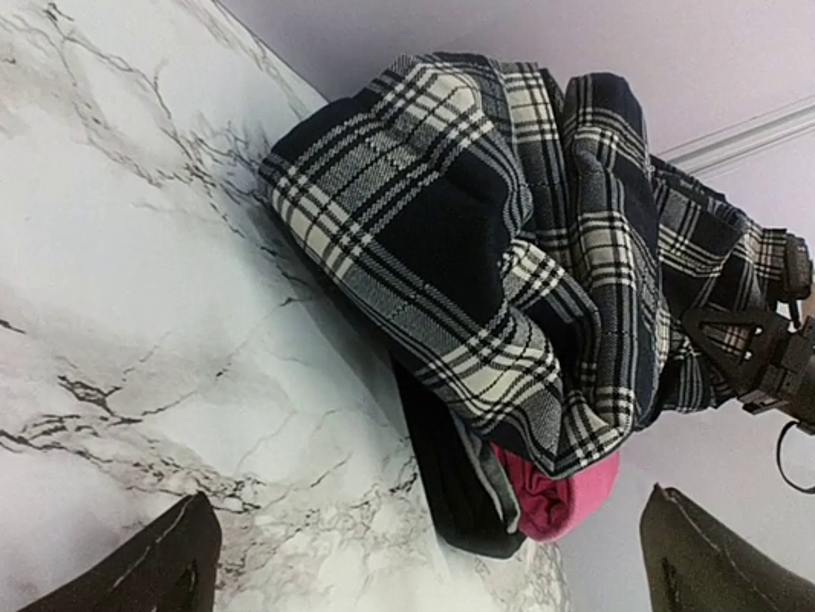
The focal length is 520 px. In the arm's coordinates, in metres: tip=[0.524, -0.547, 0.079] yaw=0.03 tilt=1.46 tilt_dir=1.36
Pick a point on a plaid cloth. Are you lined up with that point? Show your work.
Plaid cloth: pixel (493, 213)
Spot straight below the gripper: (206, 553)
Offset right in the picture: about 0.006 m
Offset up in the picture: about 0.101 m
Picture right, in the arm's axes = (cos(yaw), sin(yaw)) = (cos(0.03), sin(0.03)) = (1.000, 0.030)
Picture up, in the arm's axes = (-sin(yaw), cos(yaw)) = (-0.030, 1.000)
Move = offset right * picture right + offset up * picture up = 0.006 * (1.000, 0.030) + 0.101 * (-0.030, 1.000) = (0.003, 0.101) m
Target = tip + move = (0.524, -0.547) + (0.003, 0.101) = (0.527, -0.446) m
Distance to move = sqrt(0.003^2 + 0.101^2) = 0.101 m
Lined up (within 0.02 m)? 0.101 >= 0.02, so no
